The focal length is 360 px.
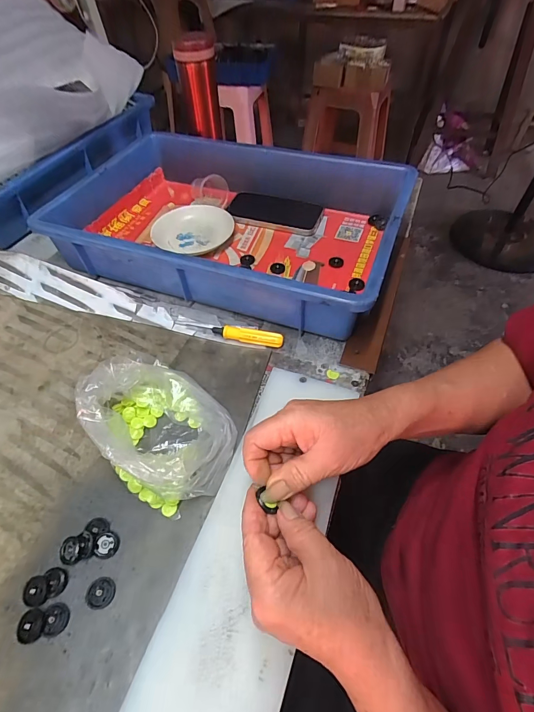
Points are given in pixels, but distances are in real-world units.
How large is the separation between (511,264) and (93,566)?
63.21 inches

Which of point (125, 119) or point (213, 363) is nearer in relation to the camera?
point (213, 363)

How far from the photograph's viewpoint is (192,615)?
0.808 feet

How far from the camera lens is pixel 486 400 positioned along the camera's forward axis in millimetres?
302

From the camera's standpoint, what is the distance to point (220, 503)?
298mm

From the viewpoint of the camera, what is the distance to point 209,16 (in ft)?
4.754

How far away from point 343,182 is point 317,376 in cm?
31.2

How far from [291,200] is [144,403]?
0.393 meters

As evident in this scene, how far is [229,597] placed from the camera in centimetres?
25.2

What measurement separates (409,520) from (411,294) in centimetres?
111.9

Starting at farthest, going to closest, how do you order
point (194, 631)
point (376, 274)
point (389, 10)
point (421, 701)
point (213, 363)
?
point (389, 10), point (213, 363), point (376, 274), point (194, 631), point (421, 701)

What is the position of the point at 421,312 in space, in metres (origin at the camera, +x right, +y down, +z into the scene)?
(0.541, -0.148, 1.273)

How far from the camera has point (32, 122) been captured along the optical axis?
0.497 m

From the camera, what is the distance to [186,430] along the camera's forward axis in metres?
0.346

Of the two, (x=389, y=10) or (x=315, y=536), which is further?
(x=389, y=10)

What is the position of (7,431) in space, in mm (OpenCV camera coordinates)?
(-255, 75, 348)

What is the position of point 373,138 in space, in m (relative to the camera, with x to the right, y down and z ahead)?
(0.440, -0.893, 1.535)

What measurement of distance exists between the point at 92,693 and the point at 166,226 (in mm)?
507

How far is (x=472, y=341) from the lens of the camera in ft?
3.824

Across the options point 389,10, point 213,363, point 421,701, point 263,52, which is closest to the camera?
point 421,701

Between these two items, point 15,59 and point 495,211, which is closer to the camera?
point 15,59

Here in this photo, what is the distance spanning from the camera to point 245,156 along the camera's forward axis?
536mm

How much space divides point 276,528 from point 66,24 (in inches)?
33.12
